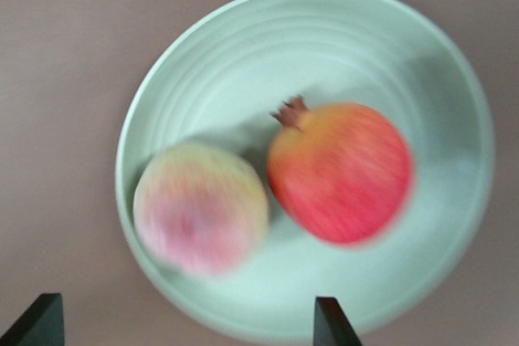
(1) If I wanted my jaws lined up with the pale green plate at (318, 42), how far would I slide sideways in millimetres?
Solution: right by 70 mm
(2) How far from the tips of my gripper is the peach at (200, 203) in millimetres?
Solution: 60 mm
(3) Quick check: fingertips to the pale green plate at (318, 42), along the approach axis, how far in millimetres?
Solution: 105 mm
(4) In the eye-in-hand camera, how far vertically is the pale green plate at (318, 42) from the gripper's approach line in millimetres?
Solution: up by 112 mm
